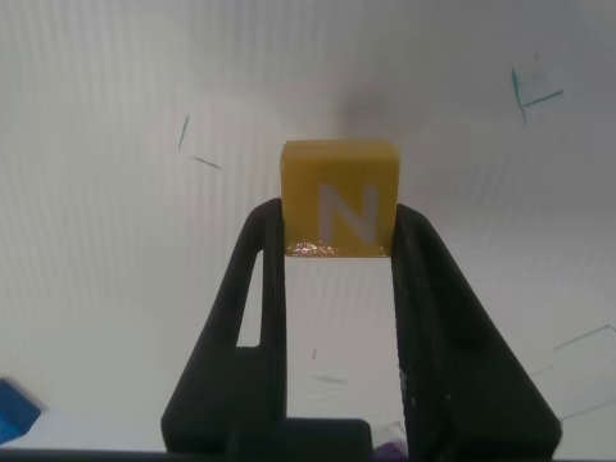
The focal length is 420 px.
How wide is the block at <339, 172>, for grasping purposes? 31 millimetres
